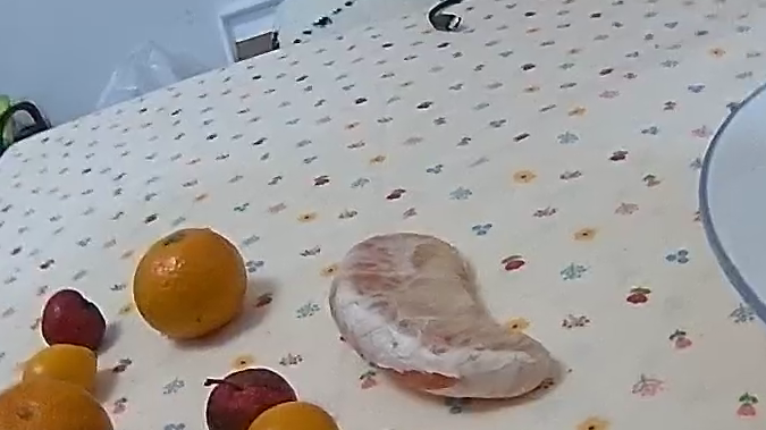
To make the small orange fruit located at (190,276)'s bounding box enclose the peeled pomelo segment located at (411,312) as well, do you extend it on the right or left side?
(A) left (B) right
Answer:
(B)
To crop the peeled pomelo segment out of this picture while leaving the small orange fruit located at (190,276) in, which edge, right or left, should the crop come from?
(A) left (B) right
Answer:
(B)
